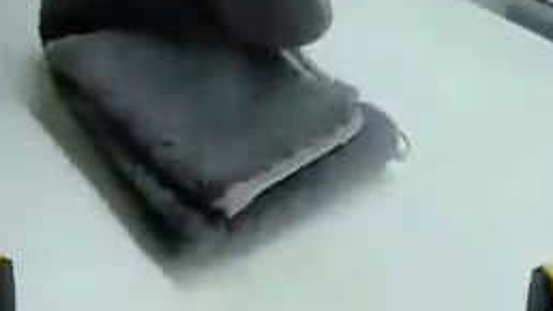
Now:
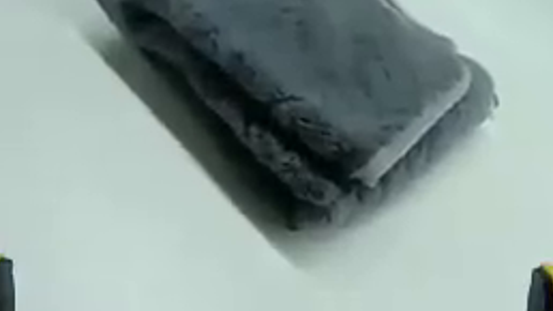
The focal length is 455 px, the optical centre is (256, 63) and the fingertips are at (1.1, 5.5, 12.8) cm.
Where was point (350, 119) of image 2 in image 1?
[219, 160]
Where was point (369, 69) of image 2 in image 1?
[244, 116]
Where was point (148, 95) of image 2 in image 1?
[66, 146]
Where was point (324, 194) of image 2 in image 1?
[188, 224]
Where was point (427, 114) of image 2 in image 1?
[300, 155]
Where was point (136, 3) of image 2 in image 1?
[58, 69]
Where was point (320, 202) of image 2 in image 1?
[185, 232]
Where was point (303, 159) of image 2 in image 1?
[177, 195]
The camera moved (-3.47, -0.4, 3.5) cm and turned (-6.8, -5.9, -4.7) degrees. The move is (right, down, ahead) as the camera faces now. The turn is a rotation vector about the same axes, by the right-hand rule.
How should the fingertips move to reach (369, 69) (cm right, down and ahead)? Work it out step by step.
In image 1: (244, 116)
Lens distortion: small
With the camera's turn undone = (244, 116) rotated by (6.8, 5.9, 4.7) degrees = (289, 63)
Parallax in x = 289 − 369 = -80 px
Pixels from centre = 289 − 256 = 33 px
Depth = (focal length × move right − pixels from centre × move ahead) / parallax = (455 × (-3.47) − 33 × 3.5) / (-80) = (-1578.85 − 115.5) / (-80) = -1694.35 / (-80) = 21.2 cm
Right of the camera = (x − centre x) × depth / focal length = (369 − 256) × 21.2 / 455 = 5.3 cm
Down from the camera = (y − centre y) × depth / focal length = (69 − 63) × 21.2 / 455 = 0.3 cm
Offset = (right, down, depth) − fingertips = (5.3, 0.3, 21.2) − (1.1, 5.5, 12.8) = (4.2, -5.2, 8.4) cm
Is that point where the fingertips would close? no
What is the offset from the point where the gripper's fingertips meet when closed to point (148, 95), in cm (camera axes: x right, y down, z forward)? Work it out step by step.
In image 1: (66, 146)
Lens distortion: too large to triangulate
Depth by eye ≈ 22.1 cm
Right of the camera = (x − centre x) × depth / focal length = (148 − 256) × 22.1 / 455 = -5.2 cm
Down from the camera = (y − centre y) × depth / focal length = (95 − 63) × 22.1 / 455 = 1.6 cm
Offset = (right, down, depth) − fingertips = (-5.2, 1.6, 22.1) − (1.1, 5.5, 12.8) = (-6.3, -3.9, 9.3) cm
Is that point where the fingertips would close? no
